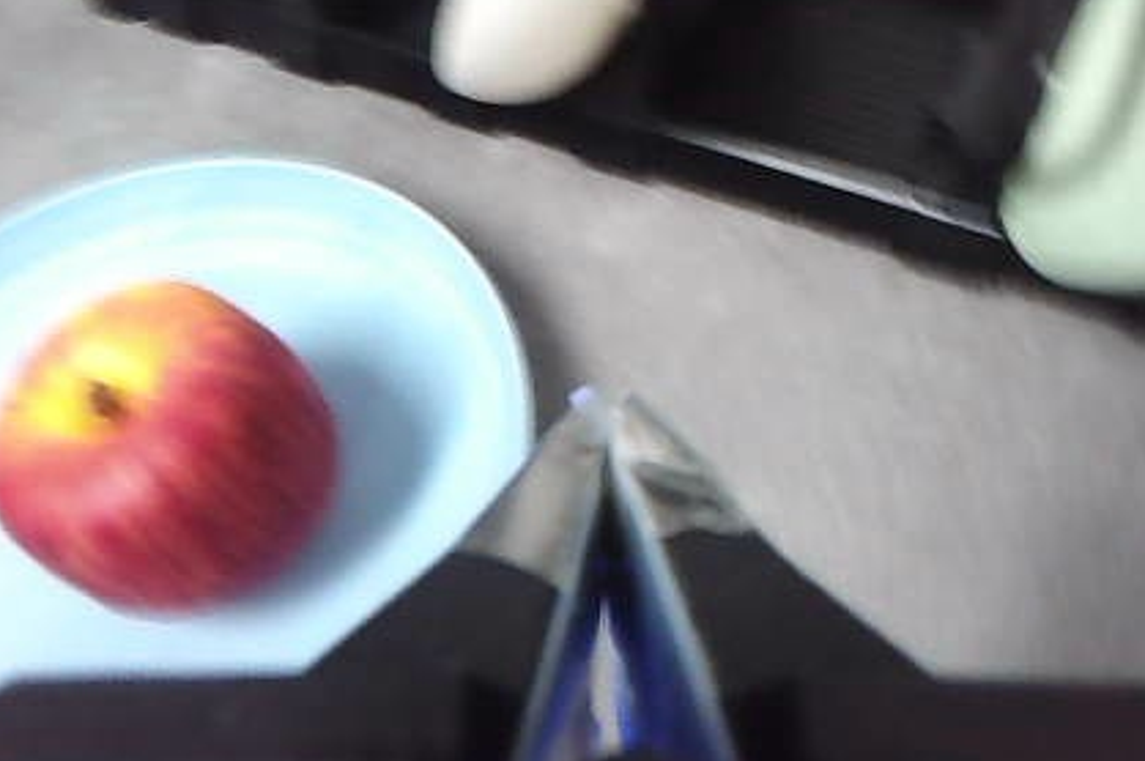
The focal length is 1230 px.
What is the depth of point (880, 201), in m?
0.33
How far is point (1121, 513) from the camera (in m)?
0.29
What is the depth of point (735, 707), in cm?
7.3
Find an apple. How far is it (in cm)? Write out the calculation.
Pixel: (162, 442)
Opposite edges: (32, 354), (297, 553)
Apparent size = sqrt((297 - 32)^2 + (553 - 354)^2) = 331 px
Physical size: about 7.2 cm
Distance from the camera = focal length * physical size / apparent size = 1230 * 7.2 / 331 = 26.8 cm
